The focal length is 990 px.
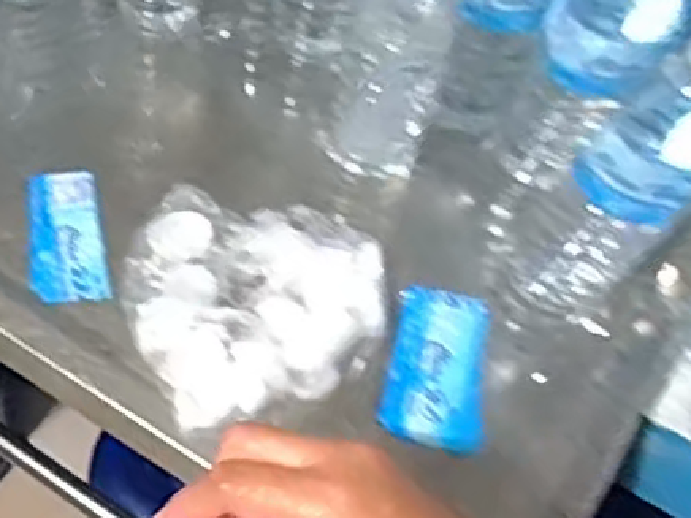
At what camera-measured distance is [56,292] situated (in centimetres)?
62.0

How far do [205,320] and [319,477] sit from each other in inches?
9.93

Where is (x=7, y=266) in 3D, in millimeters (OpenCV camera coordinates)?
(-221, 5, 625)

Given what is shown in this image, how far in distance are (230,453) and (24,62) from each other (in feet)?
1.586

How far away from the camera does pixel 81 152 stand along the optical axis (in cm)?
71.5

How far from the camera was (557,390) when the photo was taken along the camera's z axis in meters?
0.643

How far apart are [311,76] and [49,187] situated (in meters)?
0.222

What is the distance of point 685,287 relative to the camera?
708 mm

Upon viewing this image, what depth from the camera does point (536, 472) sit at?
2.040 feet

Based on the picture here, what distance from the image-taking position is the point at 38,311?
0.608 m

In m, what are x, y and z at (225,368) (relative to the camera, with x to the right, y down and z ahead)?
(-0.071, 0.064, 0.585)

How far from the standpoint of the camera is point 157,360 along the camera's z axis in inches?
23.45

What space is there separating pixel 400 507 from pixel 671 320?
350 millimetres

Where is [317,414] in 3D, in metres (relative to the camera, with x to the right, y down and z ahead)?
(-0.019, 0.092, 0.603)

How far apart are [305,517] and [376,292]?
0.284 metres

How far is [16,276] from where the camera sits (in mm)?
622

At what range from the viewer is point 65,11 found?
787mm
